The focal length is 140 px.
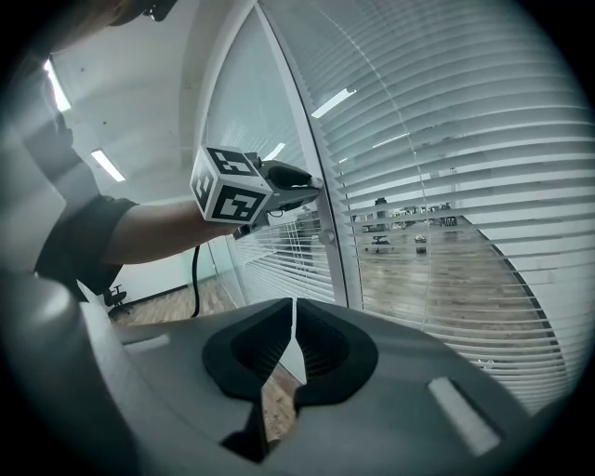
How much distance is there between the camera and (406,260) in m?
0.188

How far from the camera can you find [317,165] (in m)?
0.251

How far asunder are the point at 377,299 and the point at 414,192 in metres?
0.199

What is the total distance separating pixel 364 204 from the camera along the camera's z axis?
219 millimetres

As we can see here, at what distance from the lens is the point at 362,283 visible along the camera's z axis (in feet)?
0.835

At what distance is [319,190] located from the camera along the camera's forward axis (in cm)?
25.3

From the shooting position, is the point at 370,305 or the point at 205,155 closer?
the point at 205,155

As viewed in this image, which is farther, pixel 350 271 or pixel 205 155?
pixel 350 271

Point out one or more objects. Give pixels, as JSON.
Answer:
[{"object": "black cable", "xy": [194, 279]}]

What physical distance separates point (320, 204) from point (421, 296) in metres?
0.243

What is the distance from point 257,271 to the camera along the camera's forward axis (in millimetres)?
693

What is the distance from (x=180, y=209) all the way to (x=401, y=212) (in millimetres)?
320

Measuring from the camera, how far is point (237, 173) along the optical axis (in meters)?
0.132

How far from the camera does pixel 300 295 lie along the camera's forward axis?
425mm

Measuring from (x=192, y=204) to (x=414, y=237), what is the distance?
1.070 feet

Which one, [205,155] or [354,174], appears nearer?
[205,155]

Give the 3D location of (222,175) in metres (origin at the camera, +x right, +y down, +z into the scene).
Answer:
(-0.070, -0.056, 0.116)

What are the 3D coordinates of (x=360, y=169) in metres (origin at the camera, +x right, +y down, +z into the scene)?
(0.103, -0.110, 0.209)
